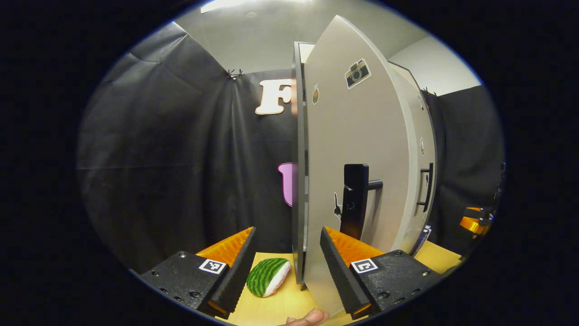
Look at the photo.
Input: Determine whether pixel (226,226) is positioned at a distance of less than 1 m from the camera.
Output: Yes.
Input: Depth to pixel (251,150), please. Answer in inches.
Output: The depth is 32.6 in.
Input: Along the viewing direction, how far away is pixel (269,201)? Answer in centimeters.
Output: The camera is 83.4 cm from pixel (269,201).
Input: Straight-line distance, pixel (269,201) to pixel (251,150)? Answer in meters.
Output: 0.358 m or so.
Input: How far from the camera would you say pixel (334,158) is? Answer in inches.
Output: The camera is 8.6 in from pixel (334,158).
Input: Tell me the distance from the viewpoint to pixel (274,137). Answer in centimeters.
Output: I'd estimate 81.9 cm.
